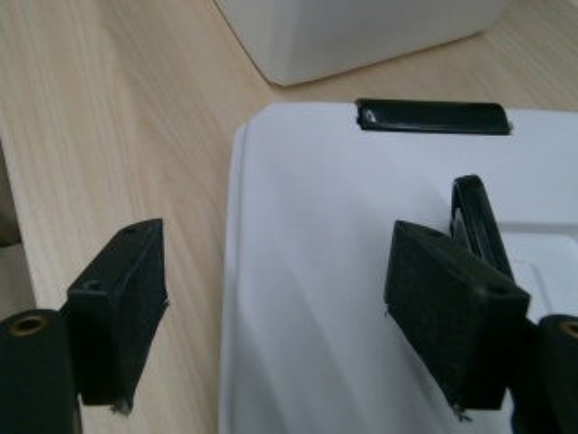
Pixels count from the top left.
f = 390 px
Question: With one ping from a sonar on the camera, would it pick up the echo off the black latch at column 432, row 114 before the one off the black handle at column 474, row 221?
Answer: No.

Question: In a top-to-bottom list of what's in the photo, would the black latch at column 432, row 114 be placed ahead of the black handle at column 474, row 221?
Answer: Yes.

Question: Scanning the photo from top to bottom, do you reach the black latch at column 432, row 114 after the black handle at column 474, row 221?
Answer: No.

